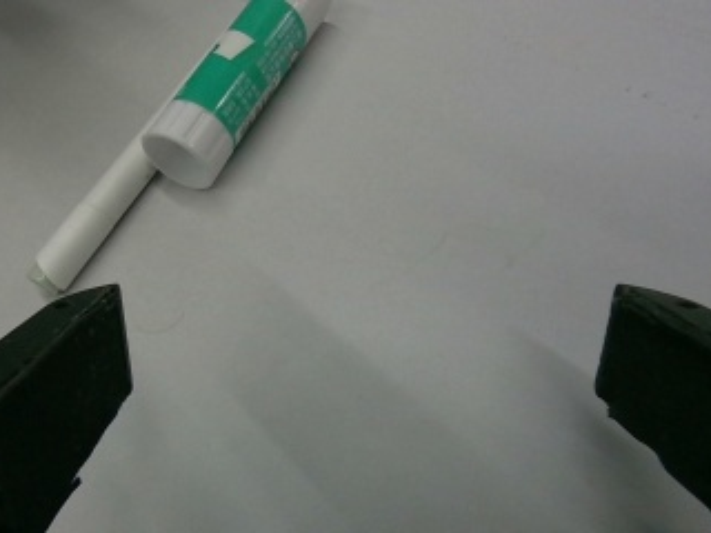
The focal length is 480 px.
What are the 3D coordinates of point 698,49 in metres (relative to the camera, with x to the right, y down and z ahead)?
(0.110, -0.070, 0.164)

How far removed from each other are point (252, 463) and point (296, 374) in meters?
0.023

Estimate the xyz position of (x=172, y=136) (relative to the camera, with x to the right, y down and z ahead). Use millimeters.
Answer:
(-55, -39, 140)

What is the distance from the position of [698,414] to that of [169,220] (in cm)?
14.0

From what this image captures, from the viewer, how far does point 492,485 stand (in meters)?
0.103

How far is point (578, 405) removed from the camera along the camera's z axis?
4.34 inches

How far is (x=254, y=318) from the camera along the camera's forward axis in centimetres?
13.0

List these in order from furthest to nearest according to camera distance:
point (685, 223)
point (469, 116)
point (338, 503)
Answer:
point (469, 116), point (685, 223), point (338, 503)

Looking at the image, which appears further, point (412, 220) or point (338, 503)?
point (412, 220)

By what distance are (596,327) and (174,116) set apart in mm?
130

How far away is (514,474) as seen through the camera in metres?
0.104

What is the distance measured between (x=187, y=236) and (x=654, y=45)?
0.544ft

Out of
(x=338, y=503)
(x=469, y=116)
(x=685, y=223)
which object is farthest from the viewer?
(x=469, y=116)

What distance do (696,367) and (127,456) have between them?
11.6 centimetres

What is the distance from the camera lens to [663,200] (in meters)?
0.136

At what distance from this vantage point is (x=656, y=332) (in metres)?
0.075

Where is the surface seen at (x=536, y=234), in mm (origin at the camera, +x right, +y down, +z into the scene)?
(49, -9, 134)

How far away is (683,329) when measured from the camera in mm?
72

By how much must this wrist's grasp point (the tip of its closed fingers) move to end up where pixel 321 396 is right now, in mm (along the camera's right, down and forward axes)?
(-8, 25, 4)

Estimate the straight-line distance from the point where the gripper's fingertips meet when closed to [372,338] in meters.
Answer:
0.017

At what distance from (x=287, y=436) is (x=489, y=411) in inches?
1.84

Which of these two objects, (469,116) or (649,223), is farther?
(469,116)

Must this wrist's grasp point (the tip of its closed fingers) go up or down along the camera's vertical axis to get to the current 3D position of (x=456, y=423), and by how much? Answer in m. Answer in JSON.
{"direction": "down", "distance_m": 0.029}

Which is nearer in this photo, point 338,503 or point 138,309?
point 338,503

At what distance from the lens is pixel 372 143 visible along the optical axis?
0.160 meters

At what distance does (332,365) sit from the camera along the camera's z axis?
0.397 feet

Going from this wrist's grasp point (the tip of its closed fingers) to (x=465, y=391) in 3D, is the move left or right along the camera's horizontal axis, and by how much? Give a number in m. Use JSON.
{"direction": "right", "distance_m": 0.026}
